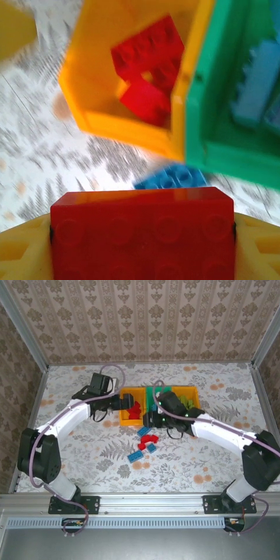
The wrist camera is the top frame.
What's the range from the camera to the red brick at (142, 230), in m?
Approximately 0.074 meters.
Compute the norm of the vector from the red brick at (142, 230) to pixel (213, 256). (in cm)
roughly 2.3 centimeters
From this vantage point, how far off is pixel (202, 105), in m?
Estimated at 0.149 meters.
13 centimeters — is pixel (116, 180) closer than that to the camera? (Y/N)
N.
